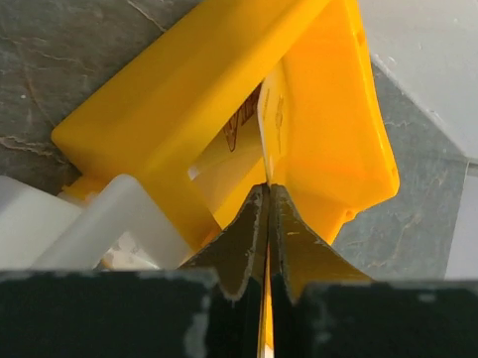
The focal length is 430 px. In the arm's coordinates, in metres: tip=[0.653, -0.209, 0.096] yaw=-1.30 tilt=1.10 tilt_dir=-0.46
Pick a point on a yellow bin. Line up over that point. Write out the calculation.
Yellow bin: at (195, 126)
Spot straight below the gripper: (195, 179)
Offset right in the picture ≈ -0.035 m
Offset up in the picture ≈ 0.028 m
Picture right, in the arm's axes = (cos(yaw), sin(yaw)) = (cos(-1.30), sin(-1.30)) = (0.267, -0.964)
Picture up, in the arm's axes = (-sin(yaw), cos(yaw)) = (0.964, 0.267)
Move = offset right · picture right + offset up · picture up = -0.035 · (0.267, -0.964) + 0.028 · (0.964, 0.267) = (0.018, 0.041) m
New position = tip + move = (0.653, -0.209) + (0.018, 0.041) = (0.671, -0.168) m
Distance to move = √(0.018² + 0.041²) = 0.045 m
Lined up already (within 0.02 m)? 0.045 ≥ 0.02, so no
